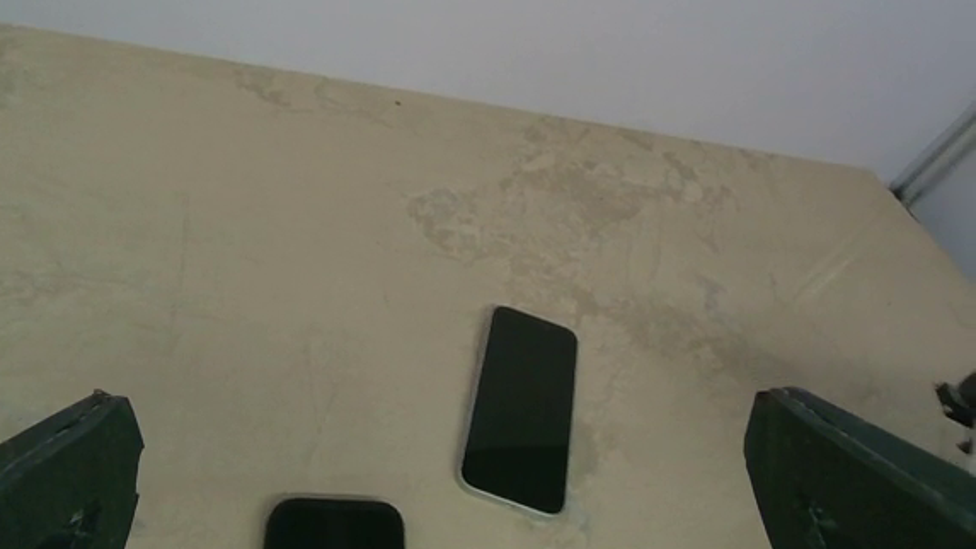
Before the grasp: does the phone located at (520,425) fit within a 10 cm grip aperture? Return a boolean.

True

